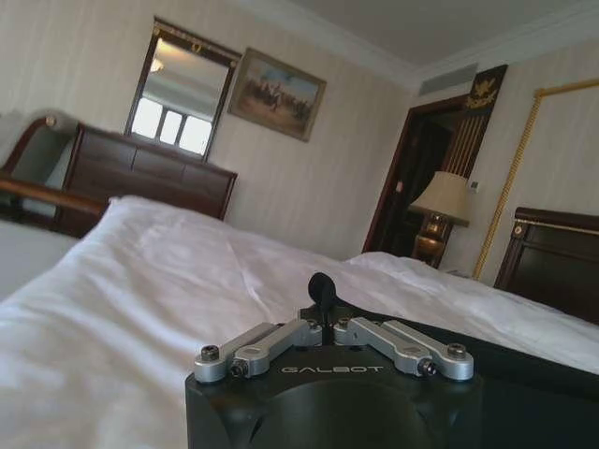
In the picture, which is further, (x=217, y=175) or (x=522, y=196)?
(x=217, y=175)

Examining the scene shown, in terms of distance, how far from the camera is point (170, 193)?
9.237 ft

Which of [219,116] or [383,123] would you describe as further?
[383,123]

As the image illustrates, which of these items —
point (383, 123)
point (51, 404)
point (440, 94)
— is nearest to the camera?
point (51, 404)

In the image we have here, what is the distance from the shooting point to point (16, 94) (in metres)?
2.809

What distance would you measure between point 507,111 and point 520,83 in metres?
0.205

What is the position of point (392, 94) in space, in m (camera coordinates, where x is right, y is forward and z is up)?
(0.938, 3.796, 1.403)

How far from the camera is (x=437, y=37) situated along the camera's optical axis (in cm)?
312.1

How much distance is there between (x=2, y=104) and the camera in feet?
9.160

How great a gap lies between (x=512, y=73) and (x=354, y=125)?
4.753 ft

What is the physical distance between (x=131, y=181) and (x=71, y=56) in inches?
45.64

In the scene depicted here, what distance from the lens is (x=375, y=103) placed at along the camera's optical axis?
147.63 inches

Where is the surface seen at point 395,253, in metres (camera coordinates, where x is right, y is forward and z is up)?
(0.987, 3.889, -0.253)

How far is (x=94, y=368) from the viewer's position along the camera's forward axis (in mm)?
294

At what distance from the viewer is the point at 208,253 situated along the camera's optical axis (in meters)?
0.812

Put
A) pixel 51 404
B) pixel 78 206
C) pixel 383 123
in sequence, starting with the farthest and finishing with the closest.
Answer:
pixel 383 123
pixel 78 206
pixel 51 404

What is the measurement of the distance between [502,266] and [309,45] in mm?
2564

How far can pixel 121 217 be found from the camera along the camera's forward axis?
1007mm

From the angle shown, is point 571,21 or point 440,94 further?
point 440,94

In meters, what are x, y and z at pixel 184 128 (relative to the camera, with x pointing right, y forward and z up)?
(-1.011, 3.191, 0.879)

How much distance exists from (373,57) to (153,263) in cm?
360.7

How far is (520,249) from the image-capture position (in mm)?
2184

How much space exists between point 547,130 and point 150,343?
105.04 inches
